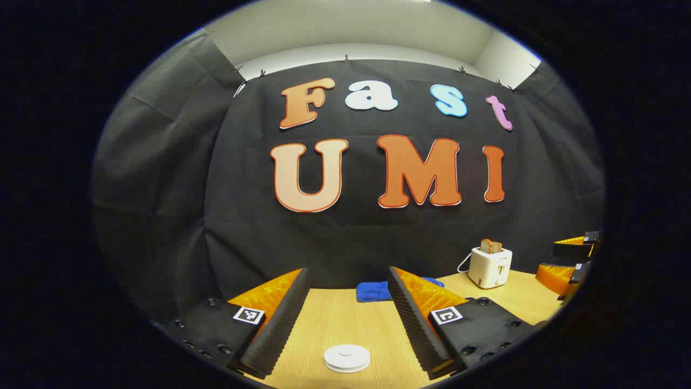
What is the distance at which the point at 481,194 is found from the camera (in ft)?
1.77

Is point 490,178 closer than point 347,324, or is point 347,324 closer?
point 347,324

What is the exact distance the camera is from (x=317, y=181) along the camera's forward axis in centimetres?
62.8

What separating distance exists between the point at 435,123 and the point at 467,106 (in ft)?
0.90

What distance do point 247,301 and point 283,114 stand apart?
820 mm

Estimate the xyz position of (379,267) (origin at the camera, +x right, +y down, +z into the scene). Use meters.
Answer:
(0.129, 0.309, 0.600)

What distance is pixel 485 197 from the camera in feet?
1.77

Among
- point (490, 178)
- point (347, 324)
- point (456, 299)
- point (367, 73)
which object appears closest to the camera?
point (456, 299)

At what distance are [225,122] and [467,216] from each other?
1223mm

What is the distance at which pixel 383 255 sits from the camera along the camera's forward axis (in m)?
0.60

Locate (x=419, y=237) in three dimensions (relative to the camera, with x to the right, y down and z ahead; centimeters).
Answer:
(27.5, 17.6, 58.4)

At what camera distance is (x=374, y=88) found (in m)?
0.63

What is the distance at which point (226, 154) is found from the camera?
609 millimetres

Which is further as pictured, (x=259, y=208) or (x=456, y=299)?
(x=259, y=208)

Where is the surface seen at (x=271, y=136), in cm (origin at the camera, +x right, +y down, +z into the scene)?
(-32.8, -30.2, 66.5)

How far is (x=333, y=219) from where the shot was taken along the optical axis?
61.3cm

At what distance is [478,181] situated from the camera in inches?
21.44

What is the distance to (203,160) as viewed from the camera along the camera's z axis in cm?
53.7

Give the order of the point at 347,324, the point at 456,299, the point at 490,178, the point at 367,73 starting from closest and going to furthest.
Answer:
the point at 456,299, the point at 347,324, the point at 490,178, the point at 367,73

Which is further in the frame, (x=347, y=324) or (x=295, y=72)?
(x=295, y=72)

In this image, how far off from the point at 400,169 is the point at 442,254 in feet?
1.38

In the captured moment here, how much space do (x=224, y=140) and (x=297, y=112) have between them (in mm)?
381

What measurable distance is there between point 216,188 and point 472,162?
42.31 inches
